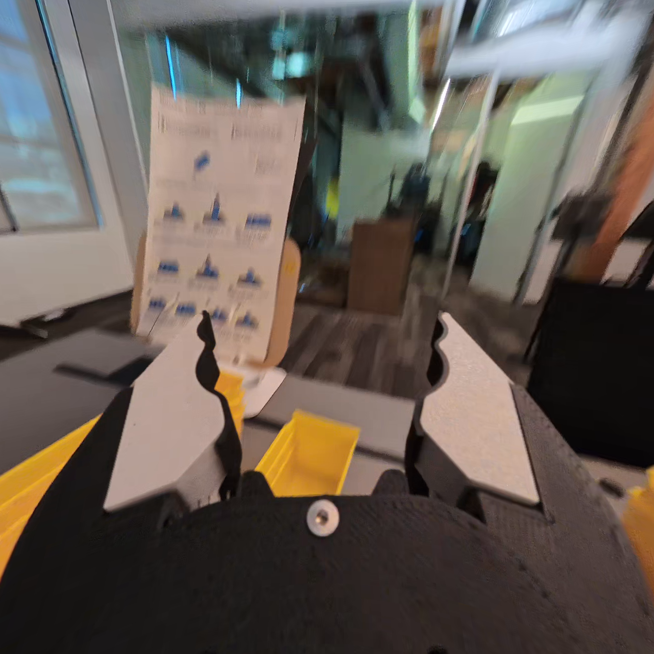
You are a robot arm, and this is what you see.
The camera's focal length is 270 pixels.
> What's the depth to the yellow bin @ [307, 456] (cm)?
roughly 43.8 cm
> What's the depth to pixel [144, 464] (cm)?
roughly 6.3 cm
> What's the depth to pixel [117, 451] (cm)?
roughly 6.5 cm
